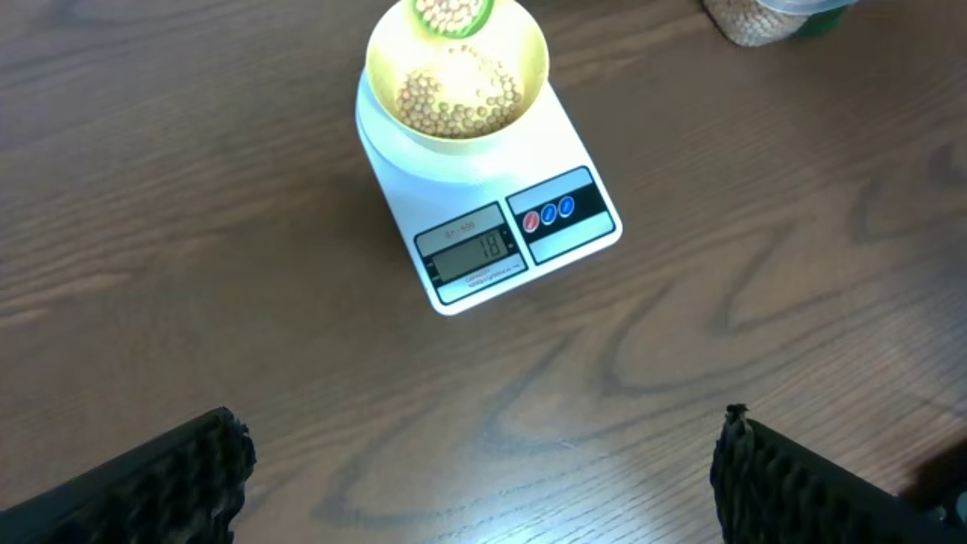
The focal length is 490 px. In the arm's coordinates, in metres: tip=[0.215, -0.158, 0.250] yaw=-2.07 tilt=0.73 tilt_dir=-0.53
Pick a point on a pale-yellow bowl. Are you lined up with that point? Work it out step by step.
Pale-yellow bowl: pixel (404, 47)
Where the gripper would land if lowered vertically: (475, 421)
Offset right in the picture ≈ -0.054 m
Offset up in the picture ≈ 0.252 m
Picture right, in the arm's axes = (cos(yaw), sin(yaw)) = (cos(-2.07), sin(-2.07)) = (-0.479, -0.878)
Picture up, in the arm's axes = (-sin(yaw), cos(yaw)) = (0.878, -0.479)
Move = offset right · picture right + offset up · picture up = -0.054 · (-0.479, -0.878) + 0.252 · (0.878, -0.479) = (0.247, -0.073) m
New position = tip + move = (0.215, -0.158) + (0.247, -0.073) = (0.462, -0.231) m
Distance to move = √(0.247² + (-0.073)²) = 0.258 m
Lined up (within 0.02 m)? 0.258 ≥ 0.02, so no
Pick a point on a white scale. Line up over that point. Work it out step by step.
White scale: pixel (505, 213)
Where the gripper would land if lowered vertically: (475, 421)
Offset right in the picture ≈ 0.020 m
Offset up in the picture ≈ 0.145 m
Picture right, in the arm's axes = (cos(yaw), sin(yaw)) = (cos(-2.07), sin(-2.07)) = (-0.479, -0.878)
Picture up, in the arm's axes = (-sin(yaw), cos(yaw)) = (0.878, -0.479)
Move = offset right · picture right + offset up · picture up = 0.020 · (-0.479, -0.878) + 0.145 · (0.878, -0.479) = (0.118, -0.087) m
New position = tip + move = (0.215, -0.158) + (0.118, -0.087) = (0.333, -0.245) m
Distance to move = √(0.118² + (-0.087)²) = 0.147 m
Lined up before the move (within 0.02 m)? 0.147 ≥ 0.02, so no
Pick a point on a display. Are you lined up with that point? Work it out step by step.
Display: pixel (481, 250)
Where the gripper would land if lowered vertically: (475, 421)
Offset right in the picture ≈ 0.002 m
Offset up in the picture ≈ 0.119 m
Picture right, in the arm's axes = (cos(yaw), sin(yaw)) = (cos(-2.07), sin(-2.07)) = (-0.479, -0.878)
Picture up, in the arm's axes = (-sin(yaw), cos(yaw)) = (0.878, -0.479)
Move = offset right · picture right + offset up · picture up = 0.002 · (-0.479, -0.878) + 0.119 · (0.878, -0.479) = (0.104, -0.059) m
New position = tip + move = (0.215, -0.158) + (0.104, -0.059) = (0.319, -0.217) m
Distance to move = √(0.104² + (-0.059)²) = 0.120 m
Lined up (within 0.02 m)? 0.120 ≥ 0.02, so no
